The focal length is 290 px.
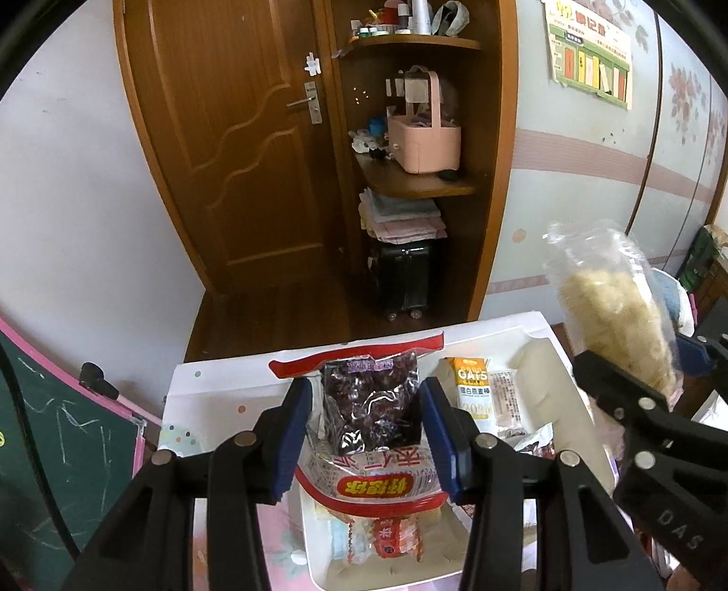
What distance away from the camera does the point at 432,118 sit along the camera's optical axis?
687mm

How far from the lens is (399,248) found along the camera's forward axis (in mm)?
1065

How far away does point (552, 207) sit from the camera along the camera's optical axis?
0.748 meters

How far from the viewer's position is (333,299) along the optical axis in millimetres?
1443

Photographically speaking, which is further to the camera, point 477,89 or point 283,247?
point 283,247

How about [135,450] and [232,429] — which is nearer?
[232,429]

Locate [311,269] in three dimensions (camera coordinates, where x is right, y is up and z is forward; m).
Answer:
(-0.286, 0.145, 1.571)

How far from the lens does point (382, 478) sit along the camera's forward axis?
103 millimetres

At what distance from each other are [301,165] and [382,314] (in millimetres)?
775

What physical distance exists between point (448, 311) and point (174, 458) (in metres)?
1.192

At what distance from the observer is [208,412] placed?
0.370 meters

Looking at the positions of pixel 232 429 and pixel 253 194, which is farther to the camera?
pixel 253 194

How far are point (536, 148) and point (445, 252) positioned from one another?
1.858 ft

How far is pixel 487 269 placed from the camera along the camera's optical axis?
2.852 ft

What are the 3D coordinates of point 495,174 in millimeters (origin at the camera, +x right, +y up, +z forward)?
(333, 313, 644)

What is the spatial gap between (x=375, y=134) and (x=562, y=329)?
125.5 cm

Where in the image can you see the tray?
[576, 393]

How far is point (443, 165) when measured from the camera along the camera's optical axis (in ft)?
2.598
